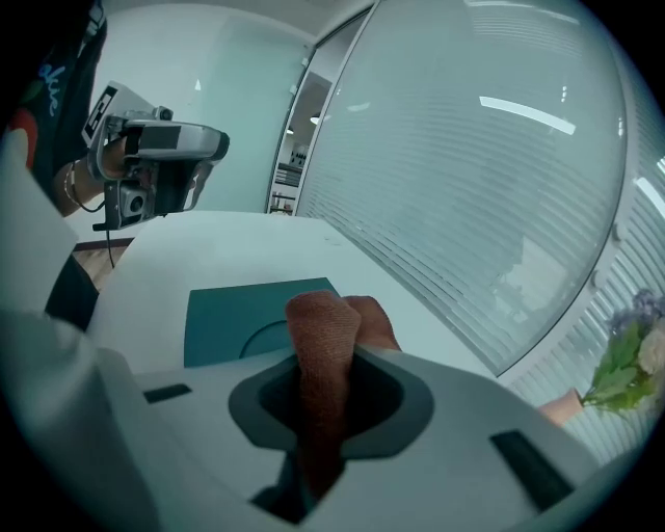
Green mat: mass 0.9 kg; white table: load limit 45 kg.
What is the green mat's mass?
The green mat's mass is 0.9 kg.
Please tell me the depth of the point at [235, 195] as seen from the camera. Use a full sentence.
The z-distance from the camera to the point at [235, 195] is 1387 mm.
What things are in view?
White table, green mat, brown cloth, flowers, glass wall, person holding a device
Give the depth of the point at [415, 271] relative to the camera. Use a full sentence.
The camera depth at the point at [415, 271] is 384 mm.
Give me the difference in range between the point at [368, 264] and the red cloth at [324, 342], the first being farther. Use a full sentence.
With the red cloth at [324, 342] set to zero depth, the point at [368, 264] sits at 368 mm.
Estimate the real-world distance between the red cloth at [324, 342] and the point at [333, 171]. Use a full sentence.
distance from the red cloth at [324, 342] to the point at [333, 171] is roughly 714 mm
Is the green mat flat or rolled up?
The green mat is lying flat on the table.
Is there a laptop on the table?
No, there is no laptop on the table.
